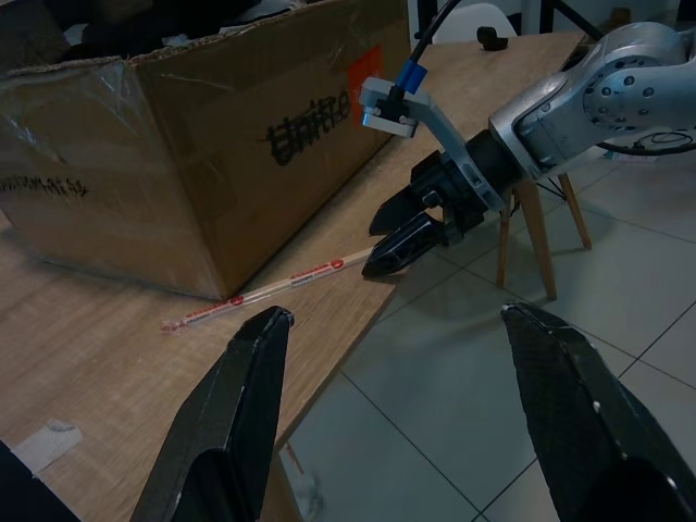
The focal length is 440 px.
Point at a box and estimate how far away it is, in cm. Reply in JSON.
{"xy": [165, 168], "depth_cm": 29.0}
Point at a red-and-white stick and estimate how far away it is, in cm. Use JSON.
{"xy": [337, 265], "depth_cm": 34.9}
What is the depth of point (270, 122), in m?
0.360
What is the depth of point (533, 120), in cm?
30.0
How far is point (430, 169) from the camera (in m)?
0.349
